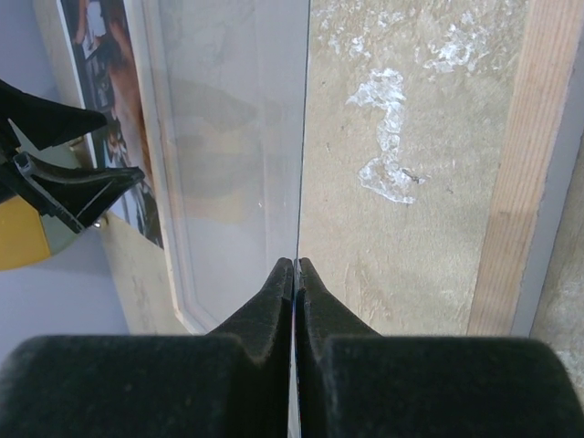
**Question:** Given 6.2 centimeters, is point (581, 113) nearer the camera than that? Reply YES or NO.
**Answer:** NO

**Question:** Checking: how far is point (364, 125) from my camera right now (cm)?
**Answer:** The depth is 18.5 centimeters.

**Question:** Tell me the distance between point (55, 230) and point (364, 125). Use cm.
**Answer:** They're about 62.0 centimeters apart.

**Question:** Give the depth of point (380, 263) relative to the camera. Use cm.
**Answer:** Around 19.9 centimeters.

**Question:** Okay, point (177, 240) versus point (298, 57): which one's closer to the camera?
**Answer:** It looks like point (298, 57) is nearer.

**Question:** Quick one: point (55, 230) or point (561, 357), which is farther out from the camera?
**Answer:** It would be point (55, 230).

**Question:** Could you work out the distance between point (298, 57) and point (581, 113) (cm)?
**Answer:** It's about 13.7 centimeters.

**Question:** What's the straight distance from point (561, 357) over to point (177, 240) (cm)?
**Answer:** Just about 33.6 centimeters.

